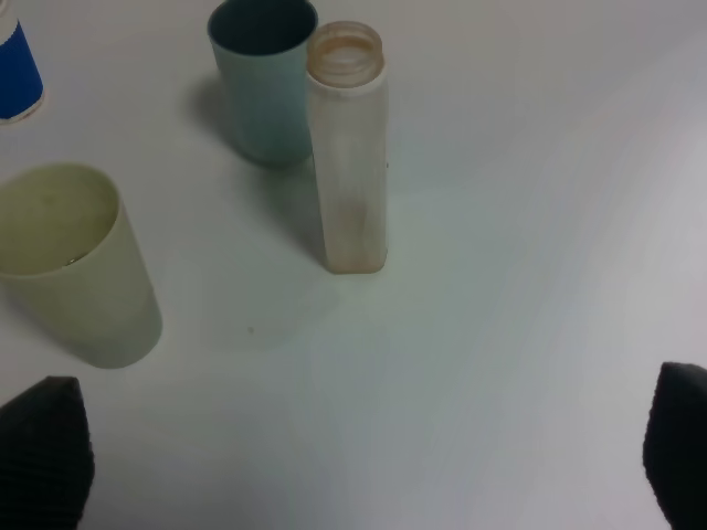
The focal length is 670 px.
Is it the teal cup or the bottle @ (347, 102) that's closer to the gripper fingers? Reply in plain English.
In the comparison of the teal cup and the bottle @ (347, 102), the gripper's nearest is the bottle.

